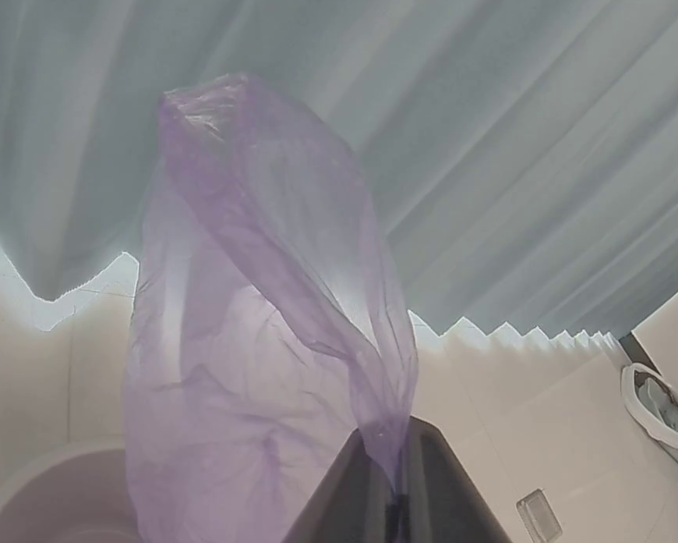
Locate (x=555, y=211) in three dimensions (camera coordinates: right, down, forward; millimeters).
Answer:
(418, -110, 704)

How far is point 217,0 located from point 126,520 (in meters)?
0.53

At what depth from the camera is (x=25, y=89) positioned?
0.32 metres

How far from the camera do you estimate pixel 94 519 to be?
36.4cm

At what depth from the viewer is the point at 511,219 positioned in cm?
69.9

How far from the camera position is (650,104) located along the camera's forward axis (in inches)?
20.47

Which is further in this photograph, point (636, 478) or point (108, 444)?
point (636, 478)

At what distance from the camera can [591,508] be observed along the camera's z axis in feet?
2.72

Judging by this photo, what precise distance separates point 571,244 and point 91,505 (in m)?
0.93

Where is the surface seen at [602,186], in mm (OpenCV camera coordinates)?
(506, -153, 661)

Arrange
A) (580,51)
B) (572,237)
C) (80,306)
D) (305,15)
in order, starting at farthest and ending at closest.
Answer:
(572,237) → (80,306) → (580,51) → (305,15)

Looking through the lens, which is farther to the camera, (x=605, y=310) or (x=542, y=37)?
(x=605, y=310)

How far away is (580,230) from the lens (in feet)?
2.53

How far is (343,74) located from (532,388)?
1024 mm

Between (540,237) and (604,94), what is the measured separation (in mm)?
334

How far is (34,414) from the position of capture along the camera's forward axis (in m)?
0.42

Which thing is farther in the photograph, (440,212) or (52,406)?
(440,212)

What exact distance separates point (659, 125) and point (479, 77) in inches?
16.92

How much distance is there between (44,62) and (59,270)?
9.54 inches

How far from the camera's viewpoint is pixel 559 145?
21.84 inches

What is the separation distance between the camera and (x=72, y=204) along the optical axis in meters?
0.37

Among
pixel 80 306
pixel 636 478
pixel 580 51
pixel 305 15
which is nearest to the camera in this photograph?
pixel 305 15

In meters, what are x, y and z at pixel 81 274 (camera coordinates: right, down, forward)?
(-0.344, 0.011, 0.495)
